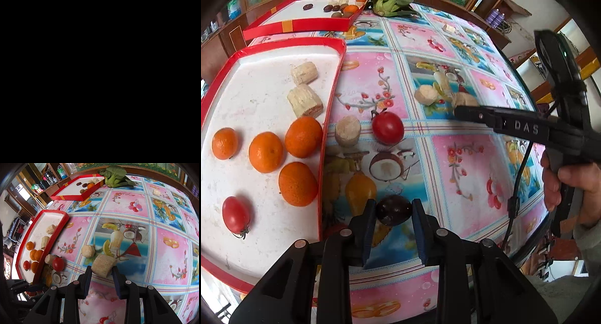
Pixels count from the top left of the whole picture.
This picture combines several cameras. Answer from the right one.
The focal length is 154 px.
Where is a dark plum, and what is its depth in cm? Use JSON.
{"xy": [393, 210], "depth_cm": 11.1}
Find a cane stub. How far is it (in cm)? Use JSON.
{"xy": [347, 131], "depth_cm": 12.7}
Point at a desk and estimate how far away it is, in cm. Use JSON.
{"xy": [463, 159], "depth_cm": 18.0}
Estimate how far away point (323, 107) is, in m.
0.15
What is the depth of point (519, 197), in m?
0.19
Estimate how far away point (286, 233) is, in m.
0.10
